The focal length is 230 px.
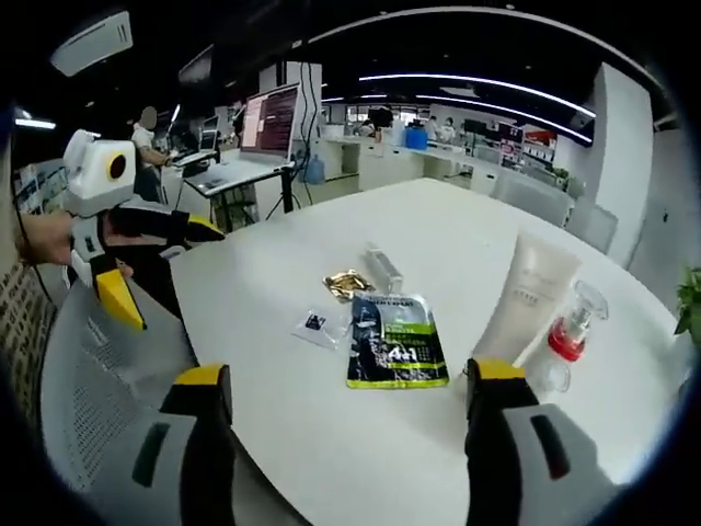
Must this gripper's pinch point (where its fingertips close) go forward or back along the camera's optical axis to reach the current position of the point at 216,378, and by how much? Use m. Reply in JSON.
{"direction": "back", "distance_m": 0.049}

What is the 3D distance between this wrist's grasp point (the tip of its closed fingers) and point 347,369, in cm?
13.4

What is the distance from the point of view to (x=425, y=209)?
682mm

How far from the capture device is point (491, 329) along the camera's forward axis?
0.545 feet

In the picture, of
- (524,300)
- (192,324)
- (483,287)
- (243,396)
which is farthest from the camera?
(483,287)

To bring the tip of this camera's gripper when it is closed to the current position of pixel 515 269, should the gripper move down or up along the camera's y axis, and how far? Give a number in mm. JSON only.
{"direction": "up", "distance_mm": 50}

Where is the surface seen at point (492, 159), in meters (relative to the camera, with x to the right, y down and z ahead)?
(2.165, -1.548, 2.719)

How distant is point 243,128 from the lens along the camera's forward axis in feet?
2.288

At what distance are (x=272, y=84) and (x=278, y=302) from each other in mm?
4912

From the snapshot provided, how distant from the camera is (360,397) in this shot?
0.214m

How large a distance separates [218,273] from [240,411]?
278 mm

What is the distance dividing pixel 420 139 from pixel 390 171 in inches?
22.89

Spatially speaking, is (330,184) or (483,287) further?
(330,184)

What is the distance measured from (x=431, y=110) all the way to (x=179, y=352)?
19.482 feet

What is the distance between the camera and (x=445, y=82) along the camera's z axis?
361.1 cm

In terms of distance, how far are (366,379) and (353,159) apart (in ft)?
12.901

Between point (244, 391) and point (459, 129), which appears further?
point (459, 129)

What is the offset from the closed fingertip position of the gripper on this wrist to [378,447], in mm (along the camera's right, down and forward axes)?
(17, 120, 37)

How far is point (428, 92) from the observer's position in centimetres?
418.4

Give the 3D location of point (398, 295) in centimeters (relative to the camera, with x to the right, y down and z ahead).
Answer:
(7.7, 5.1, 35.1)

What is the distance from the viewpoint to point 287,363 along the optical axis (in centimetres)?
24.7

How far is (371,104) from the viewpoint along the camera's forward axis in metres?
4.645

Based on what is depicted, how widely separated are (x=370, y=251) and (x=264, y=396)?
0.295 metres

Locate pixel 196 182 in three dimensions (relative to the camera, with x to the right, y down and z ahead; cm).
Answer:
(-42.3, -22.3, 51.3)

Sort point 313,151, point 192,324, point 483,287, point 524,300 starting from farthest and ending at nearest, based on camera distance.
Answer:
1. point 313,151
2. point 483,287
3. point 192,324
4. point 524,300

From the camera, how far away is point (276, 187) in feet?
6.756
